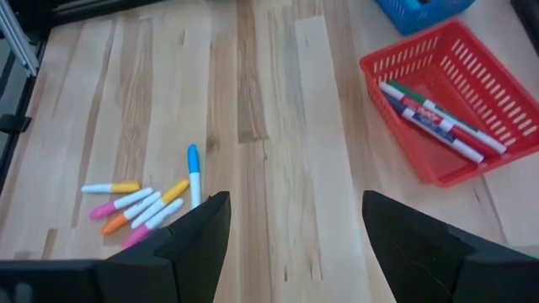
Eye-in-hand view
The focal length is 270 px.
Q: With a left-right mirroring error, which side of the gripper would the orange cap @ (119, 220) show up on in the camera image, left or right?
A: right
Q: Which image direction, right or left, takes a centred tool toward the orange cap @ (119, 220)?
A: left
